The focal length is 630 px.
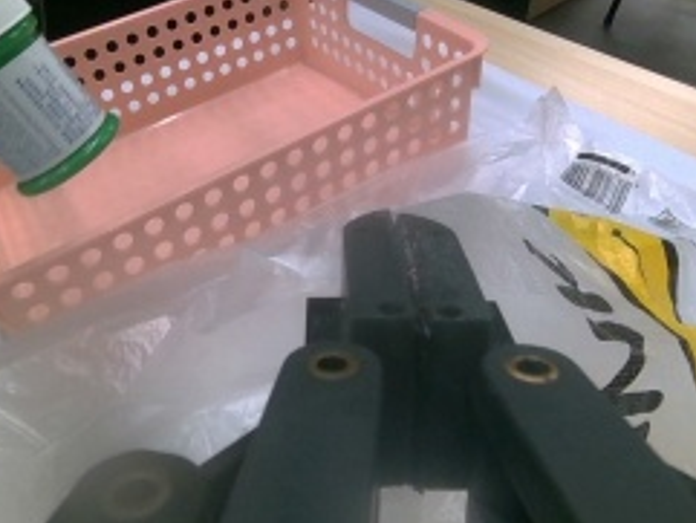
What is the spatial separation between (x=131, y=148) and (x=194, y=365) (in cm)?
21.6

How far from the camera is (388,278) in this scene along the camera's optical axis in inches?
3.57

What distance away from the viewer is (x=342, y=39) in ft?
1.494

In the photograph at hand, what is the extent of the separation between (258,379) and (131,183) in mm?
196

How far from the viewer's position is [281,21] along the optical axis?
48.3cm

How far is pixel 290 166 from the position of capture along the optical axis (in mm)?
304

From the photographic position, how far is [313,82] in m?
0.488

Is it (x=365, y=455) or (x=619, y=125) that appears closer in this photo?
(x=365, y=455)

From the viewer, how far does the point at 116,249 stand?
0.271 m

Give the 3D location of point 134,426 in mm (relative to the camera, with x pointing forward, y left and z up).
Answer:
(285, 97, -74)

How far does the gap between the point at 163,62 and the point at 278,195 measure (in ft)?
0.664

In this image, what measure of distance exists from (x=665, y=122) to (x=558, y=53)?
120mm

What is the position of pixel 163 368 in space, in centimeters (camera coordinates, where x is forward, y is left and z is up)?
(29.8, 8.7, -5.0)

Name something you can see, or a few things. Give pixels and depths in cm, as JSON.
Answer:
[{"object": "basket", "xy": [304, 85], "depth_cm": 48.5}, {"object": "bottle", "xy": [21, 91], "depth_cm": 16.9}]

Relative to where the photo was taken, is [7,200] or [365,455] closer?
[365,455]

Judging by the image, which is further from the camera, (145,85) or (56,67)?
(145,85)

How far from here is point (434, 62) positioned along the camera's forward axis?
0.377m

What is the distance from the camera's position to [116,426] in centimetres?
28.5
